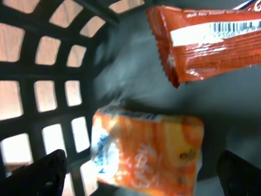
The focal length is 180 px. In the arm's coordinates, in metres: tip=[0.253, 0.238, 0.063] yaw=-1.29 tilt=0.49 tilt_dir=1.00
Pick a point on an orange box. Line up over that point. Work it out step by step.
Orange box: pixel (147, 150)
Going straight down, the gripper lands at: (146, 152)
Error right in the picture ~ 0.001 m
Error up in the picture ~ 0.001 m
Picture right, in the arm's axes = (cos(yaw), sin(yaw)) = (cos(-1.29), sin(-1.29)) = (0.277, -0.961)
Picture up, in the arm's axes = (-sin(yaw), cos(yaw)) = (0.961, 0.277)
Move = error right * picture right + error up * picture up = 0.001 * (0.277, -0.961) + 0.001 * (0.961, 0.277) = (0.001, -0.001) m
Target = tip + move = (0.253, 0.238) + (0.001, -0.001) = (0.254, 0.237) m
Length of the move = sqrt(0.001**2 + (-0.001)**2) = 0.001 m
Lined up before moving (within 0.02 m)? 0.001 < 0.02, so yes
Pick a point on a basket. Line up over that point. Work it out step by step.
Basket: pixel (31, 93)
Going straight down, the gripper lands at: (146, 152)
Error right in the picture ~ -0.065 m
Error up in the picture ~ 0.035 m
Picture right, in the arm's axes = (cos(yaw), sin(yaw)) = (cos(-1.29), sin(-1.29)) = (0.277, -0.961)
Picture up, in the arm's axes = (-sin(yaw), cos(yaw)) = (0.961, 0.277)
Move = error right * picture right + error up * picture up = -0.065 * (0.277, -0.961) + 0.035 * (0.961, 0.277) = (0.016, 0.072) m
Target = tip + move = (0.253, 0.238) + (0.016, 0.072) = (0.269, 0.310) m
Length of the move = sqrt(0.016**2 + 0.072**2) = 0.074 m
Lined up before moving (within 0.02 m)? 0.074 >= 0.02, so no
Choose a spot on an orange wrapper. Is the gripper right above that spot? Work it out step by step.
Orange wrapper: pixel (220, 37)
Going straight down, the gripper lands at: (146, 152)
Error right in the picture ~ 0.039 m
Error up in the picture ~ 0.065 m
Picture right, in the arm's axes = (cos(yaw), sin(yaw)) = (cos(-1.29), sin(-1.29)) = (0.277, -0.961)
Picture up, in the arm's axes = (-sin(yaw), cos(yaw)) = (0.961, 0.277)
Move = error right * picture right + error up * picture up = 0.039 * (0.277, -0.961) + 0.065 * (0.961, 0.277) = (0.073, -0.019) m
Target = tip + move = (0.253, 0.238) + (0.073, -0.019) = (0.326, 0.219) m
Length of the move = sqrt(0.073**2 + (-0.019)**2) = 0.075 m
Lined up (within 0.02 m)? 0.075 >= 0.02, so no
